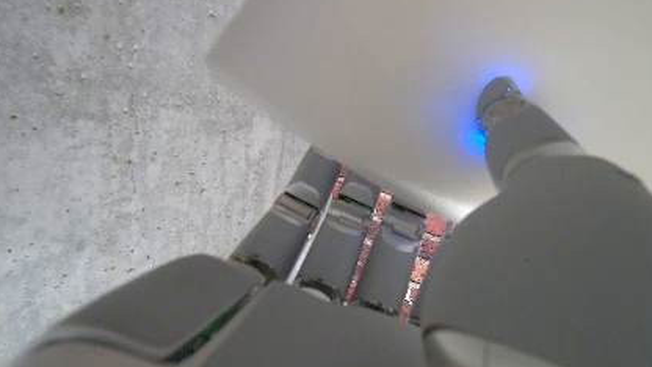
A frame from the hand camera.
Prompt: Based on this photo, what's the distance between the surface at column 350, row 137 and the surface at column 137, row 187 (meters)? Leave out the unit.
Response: 0.527

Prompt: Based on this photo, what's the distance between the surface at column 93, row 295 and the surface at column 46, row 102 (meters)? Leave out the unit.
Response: 0.247

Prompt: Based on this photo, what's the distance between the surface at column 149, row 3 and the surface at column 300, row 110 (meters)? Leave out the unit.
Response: 0.488

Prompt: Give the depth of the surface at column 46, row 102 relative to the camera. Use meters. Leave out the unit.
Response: 0.470

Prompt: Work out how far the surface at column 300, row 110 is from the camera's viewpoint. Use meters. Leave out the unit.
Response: 0.146

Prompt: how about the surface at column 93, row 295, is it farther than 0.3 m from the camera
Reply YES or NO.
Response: YES

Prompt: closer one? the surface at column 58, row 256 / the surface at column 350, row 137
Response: surface at column 350, row 137

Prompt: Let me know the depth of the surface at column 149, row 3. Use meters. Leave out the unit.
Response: 0.545

